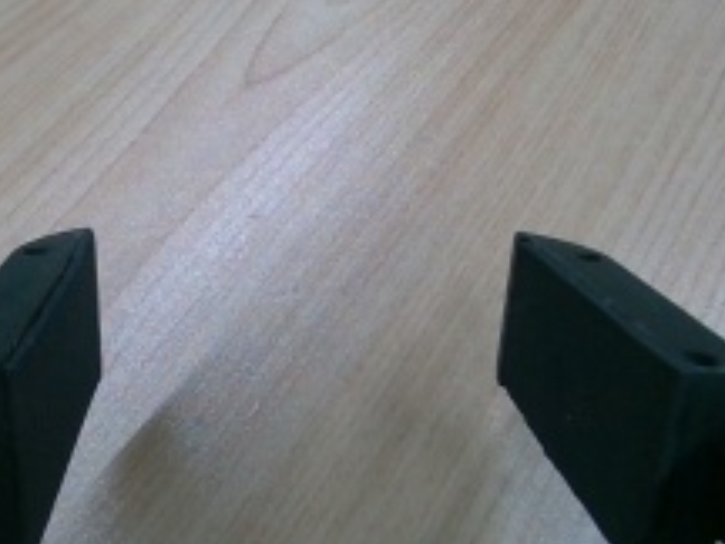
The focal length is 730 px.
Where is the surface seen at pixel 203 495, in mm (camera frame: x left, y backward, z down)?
(24, -110, 34)

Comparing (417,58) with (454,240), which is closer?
(454,240)

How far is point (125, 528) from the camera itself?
106mm

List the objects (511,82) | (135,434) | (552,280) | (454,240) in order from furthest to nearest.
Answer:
(511,82) > (454,240) > (135,434) > (552,280)

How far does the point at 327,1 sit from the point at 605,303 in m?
0.11

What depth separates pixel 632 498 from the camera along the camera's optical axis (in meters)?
0.08

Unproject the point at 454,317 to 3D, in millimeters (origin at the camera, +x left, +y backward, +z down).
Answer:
(-15, -129, 8)

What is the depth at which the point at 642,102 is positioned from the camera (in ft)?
0.52

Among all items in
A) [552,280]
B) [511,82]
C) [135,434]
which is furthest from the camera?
[511,82]

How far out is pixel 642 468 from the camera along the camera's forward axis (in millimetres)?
77

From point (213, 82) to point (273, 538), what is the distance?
0.09 meters

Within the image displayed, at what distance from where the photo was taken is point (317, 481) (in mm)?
113

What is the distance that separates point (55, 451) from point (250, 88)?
0.10 m

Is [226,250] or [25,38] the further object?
[25,38]

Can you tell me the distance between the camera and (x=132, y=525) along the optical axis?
0.11m

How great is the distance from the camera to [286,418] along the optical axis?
0.386ft

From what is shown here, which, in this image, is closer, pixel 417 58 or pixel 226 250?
pixel 226 250

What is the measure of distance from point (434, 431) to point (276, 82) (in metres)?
0.08

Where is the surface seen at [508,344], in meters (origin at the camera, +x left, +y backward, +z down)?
(-0.019, -0.107, 0.010)

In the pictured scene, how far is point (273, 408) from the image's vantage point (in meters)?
0.12

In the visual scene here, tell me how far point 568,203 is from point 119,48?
0.10 metres

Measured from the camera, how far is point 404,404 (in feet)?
0.40

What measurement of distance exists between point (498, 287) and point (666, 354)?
6.0cm
